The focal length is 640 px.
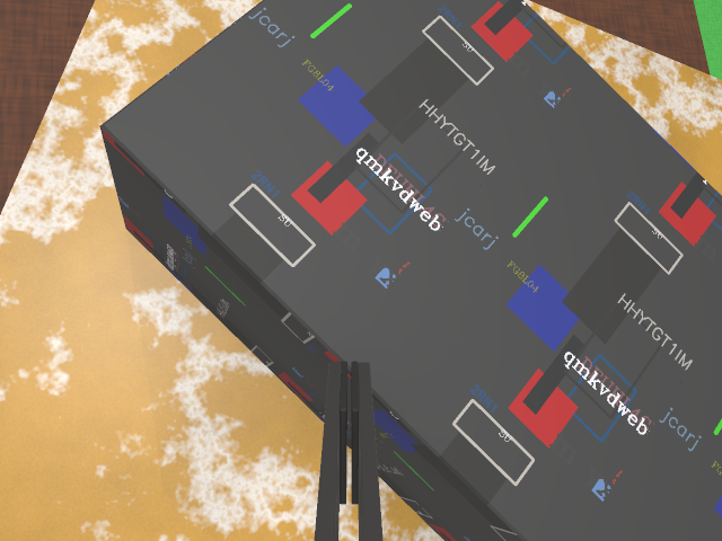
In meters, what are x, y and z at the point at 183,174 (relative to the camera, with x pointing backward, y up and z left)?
(-0.170, 0.026, 0.048)

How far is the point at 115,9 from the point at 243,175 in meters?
0.155

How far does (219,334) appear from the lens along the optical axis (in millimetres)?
257

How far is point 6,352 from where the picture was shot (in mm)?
234

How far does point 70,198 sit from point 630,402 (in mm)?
217

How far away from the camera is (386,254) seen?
0.592 feet

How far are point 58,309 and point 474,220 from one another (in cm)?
16.2

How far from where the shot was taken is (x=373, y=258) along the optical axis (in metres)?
0.179

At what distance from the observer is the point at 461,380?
0.178m

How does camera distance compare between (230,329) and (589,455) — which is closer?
(589,455)

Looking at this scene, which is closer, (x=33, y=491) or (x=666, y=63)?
(x=33, y=491)

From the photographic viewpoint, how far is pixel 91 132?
0.262 m

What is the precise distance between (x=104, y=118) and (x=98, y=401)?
0.117 meters

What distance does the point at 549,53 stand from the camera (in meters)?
0.213

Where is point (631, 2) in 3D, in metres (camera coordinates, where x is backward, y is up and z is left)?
(-0.364, 0.150, -0.151)

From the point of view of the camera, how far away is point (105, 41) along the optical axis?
27.2cm

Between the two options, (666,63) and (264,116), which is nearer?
(264,116)
